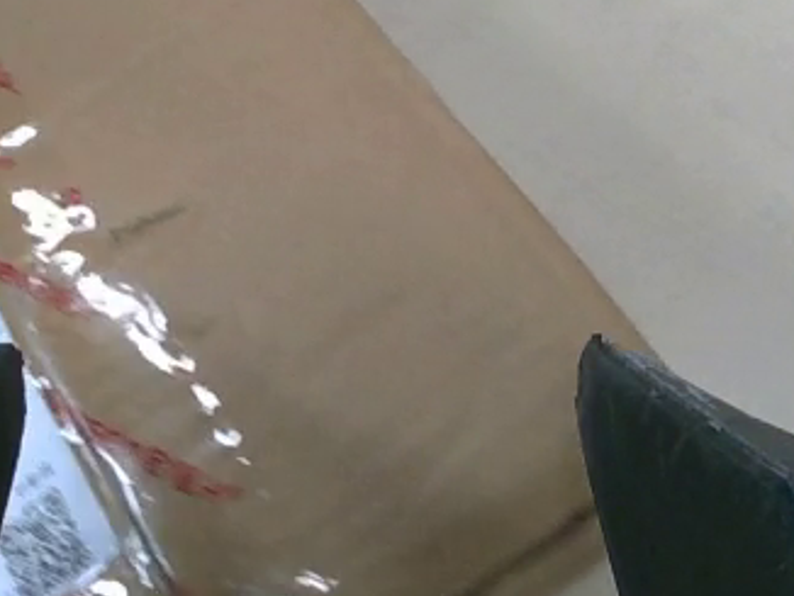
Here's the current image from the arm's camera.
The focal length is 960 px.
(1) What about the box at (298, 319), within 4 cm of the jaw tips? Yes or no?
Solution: yes
